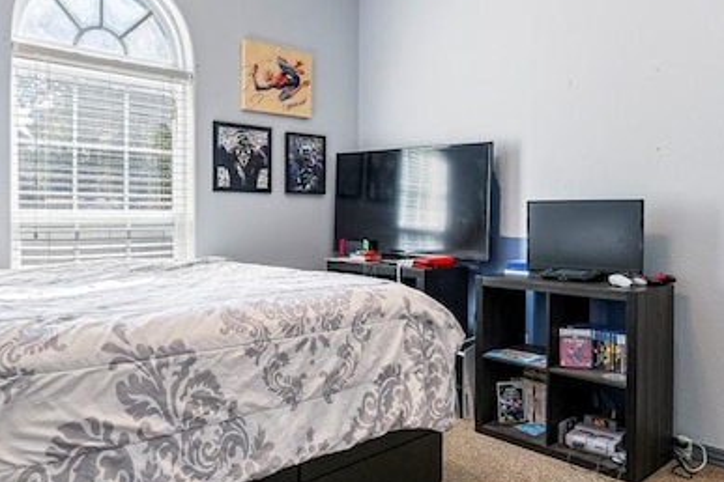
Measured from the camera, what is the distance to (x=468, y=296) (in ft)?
11.6

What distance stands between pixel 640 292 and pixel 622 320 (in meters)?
0.45

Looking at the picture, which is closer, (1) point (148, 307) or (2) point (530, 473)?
(1) point (148, 307)

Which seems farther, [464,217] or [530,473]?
[464,217]

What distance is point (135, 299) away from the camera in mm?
1665

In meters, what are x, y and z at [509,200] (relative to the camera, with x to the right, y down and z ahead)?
(0.81, -0.22, 3.35)

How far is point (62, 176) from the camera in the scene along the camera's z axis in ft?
9.60

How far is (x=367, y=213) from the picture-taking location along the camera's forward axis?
380 centimetres

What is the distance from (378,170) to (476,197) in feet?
2.38

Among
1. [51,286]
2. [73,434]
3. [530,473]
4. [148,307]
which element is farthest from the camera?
[530,473]

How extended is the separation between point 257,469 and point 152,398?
366 mm

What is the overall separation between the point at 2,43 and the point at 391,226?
2.23m

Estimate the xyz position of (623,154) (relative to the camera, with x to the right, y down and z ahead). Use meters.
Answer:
(1.24, -0.42, 2.89)

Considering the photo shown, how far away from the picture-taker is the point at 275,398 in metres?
1.60

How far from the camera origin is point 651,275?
2.77 metres

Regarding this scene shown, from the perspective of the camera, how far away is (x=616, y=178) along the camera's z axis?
2922 mm

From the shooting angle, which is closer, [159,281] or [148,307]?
[148,307]

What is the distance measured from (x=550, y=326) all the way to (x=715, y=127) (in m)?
1.10

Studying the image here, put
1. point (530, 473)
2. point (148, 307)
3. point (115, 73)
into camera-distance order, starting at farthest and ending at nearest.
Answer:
point (115, 73) > point (530, 473) > point (148, 307)

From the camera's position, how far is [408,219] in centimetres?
358

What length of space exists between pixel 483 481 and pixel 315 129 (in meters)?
2.38

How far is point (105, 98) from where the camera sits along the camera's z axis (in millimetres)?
3069

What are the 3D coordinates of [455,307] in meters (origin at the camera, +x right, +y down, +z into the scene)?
(0.53, 0.37, 3.45)
